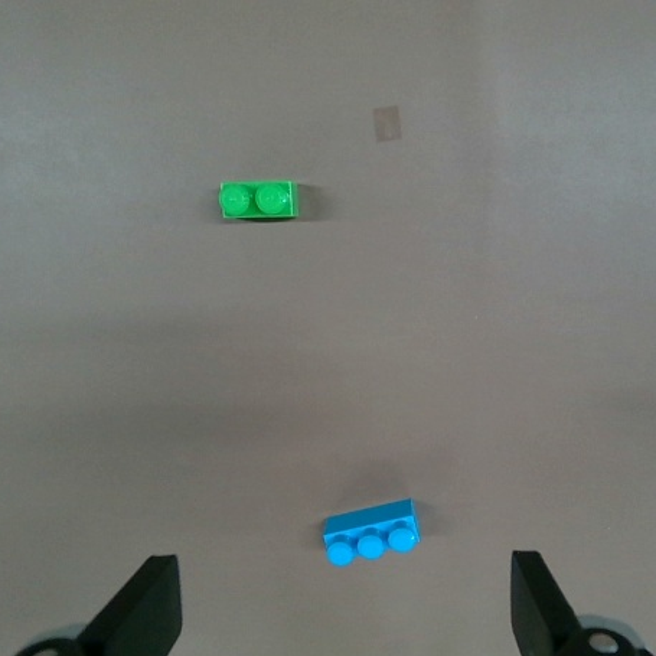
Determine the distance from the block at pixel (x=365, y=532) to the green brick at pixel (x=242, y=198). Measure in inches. approx. 13.4 inches
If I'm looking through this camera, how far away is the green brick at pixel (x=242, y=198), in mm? approx. 482 millimeters
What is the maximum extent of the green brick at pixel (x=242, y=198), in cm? approx. 6.7 centimeters
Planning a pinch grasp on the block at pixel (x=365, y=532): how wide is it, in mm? approx. 53 millimeters
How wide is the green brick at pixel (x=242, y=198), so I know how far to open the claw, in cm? approx. 3.2 centimeters
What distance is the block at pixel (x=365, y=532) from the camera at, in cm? approx. 56.3 centimeters
